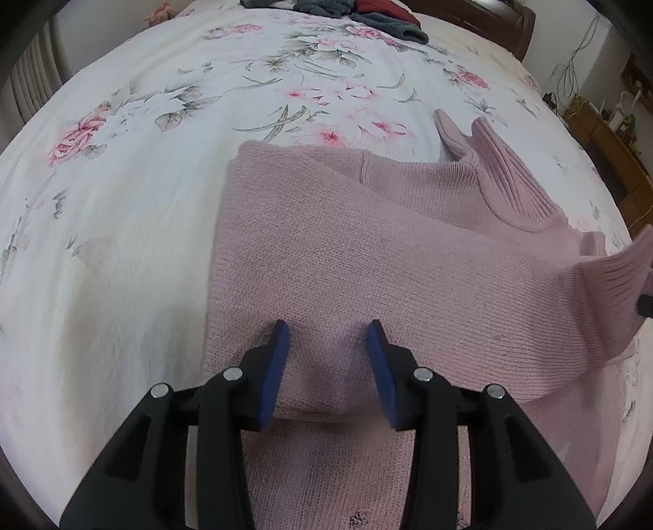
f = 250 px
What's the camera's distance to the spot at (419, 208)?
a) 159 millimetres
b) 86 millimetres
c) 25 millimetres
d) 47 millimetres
a)
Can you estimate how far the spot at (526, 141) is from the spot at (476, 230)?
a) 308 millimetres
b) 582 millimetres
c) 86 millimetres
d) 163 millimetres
a)
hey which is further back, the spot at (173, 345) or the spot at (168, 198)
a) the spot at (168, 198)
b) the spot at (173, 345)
a)
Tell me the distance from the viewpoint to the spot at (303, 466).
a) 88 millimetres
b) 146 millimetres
a)
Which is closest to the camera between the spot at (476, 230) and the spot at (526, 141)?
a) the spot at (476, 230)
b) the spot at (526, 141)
a)
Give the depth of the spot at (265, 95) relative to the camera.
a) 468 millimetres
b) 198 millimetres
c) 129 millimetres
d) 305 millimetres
b)
